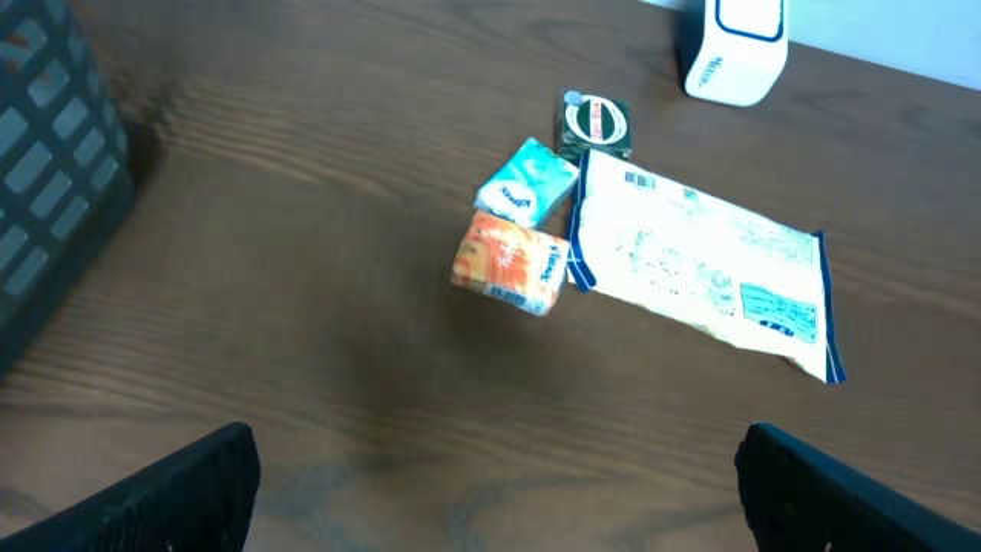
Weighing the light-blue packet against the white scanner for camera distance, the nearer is the light-blue packet.
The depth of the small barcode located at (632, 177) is 0.384 m.
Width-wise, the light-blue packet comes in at 0.050 m.
